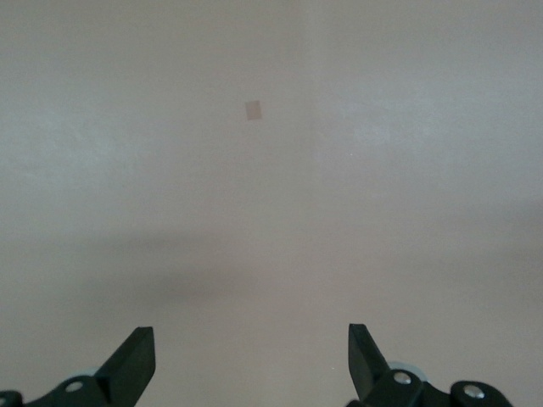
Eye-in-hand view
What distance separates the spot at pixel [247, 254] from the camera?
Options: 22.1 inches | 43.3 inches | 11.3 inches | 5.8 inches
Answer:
22.1 inches
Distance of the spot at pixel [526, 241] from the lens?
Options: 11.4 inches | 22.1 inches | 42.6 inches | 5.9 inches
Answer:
22.1 inches
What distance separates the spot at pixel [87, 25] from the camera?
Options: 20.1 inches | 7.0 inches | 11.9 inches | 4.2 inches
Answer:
20.1 inches
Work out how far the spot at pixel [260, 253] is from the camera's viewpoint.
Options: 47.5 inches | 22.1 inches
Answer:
22.1 inches
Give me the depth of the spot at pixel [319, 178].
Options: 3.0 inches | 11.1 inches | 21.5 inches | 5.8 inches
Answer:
21.5 inches
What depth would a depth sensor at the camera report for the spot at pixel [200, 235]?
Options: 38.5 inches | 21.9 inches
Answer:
21.9 inches
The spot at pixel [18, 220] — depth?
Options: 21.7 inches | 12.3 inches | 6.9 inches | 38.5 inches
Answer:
21.7 inches
